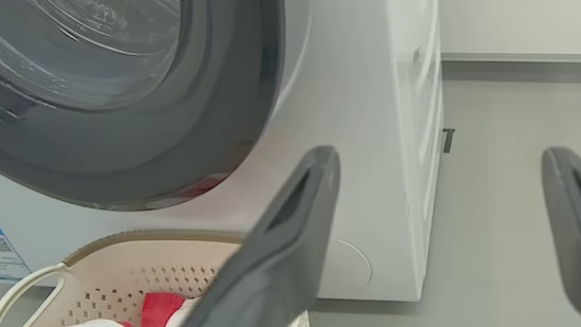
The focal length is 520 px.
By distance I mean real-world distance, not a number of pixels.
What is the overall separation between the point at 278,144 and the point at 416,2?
0.725 feet

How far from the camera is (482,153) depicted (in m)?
0.864

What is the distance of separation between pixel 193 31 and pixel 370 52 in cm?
14.0

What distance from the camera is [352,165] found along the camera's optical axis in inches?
19.82

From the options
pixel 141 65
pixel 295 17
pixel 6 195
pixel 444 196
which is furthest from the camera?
pixel 444 196

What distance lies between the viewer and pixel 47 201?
2.144 feet

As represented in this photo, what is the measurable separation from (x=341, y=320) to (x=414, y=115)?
275 mm

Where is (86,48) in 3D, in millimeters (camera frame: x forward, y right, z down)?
(569, -197, -114)

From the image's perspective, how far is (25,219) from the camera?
68.4 centimetres

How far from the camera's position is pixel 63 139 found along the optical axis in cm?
56.3

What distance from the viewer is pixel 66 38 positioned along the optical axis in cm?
57.4

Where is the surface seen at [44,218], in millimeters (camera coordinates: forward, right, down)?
(671, -275, 63)

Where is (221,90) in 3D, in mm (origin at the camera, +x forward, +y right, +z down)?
(451, -55, -60)

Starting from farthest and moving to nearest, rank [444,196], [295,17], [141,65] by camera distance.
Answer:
[444,196] → [141,65] → [295,17]

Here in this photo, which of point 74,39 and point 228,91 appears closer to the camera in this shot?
point 228,91

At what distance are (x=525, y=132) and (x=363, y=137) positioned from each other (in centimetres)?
54.7

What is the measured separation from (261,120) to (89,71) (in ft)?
0.703

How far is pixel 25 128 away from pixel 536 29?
847 mm

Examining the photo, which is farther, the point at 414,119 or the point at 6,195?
the point at 6,195

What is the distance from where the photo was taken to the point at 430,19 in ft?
2.369

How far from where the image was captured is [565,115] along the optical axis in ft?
2.988

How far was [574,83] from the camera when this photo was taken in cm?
100.7

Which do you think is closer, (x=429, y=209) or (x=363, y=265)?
(x=363, y=265)
